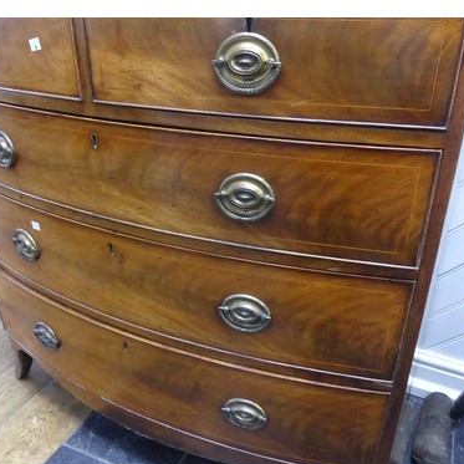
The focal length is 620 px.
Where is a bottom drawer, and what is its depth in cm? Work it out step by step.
Location: (200, 389)
Opposite edges: (3, 319), (376, 453)
Apparent span = sqrt((376 - 3)^2 + (453 - 319)^2) = 396 px
Real span: about 76.8 cm
Depth = focal length * real span / apparent span = 620 * 76.8 / 396 = 120.2 cm
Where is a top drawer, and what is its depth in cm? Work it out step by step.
Location: (283, 67)
Opposite edges: (92, 60), (454, 71)
Apparent span = sqrt((454 - 92)^2 + (71 - 60)^2) = 362 px
Real span: about 51.5 cm
Depth = focal length * real span / apparent span = 620 * 51.5 / 362 = 88.2 cm
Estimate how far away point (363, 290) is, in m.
1.002
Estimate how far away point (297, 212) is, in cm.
97.1
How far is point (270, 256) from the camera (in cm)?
102.0
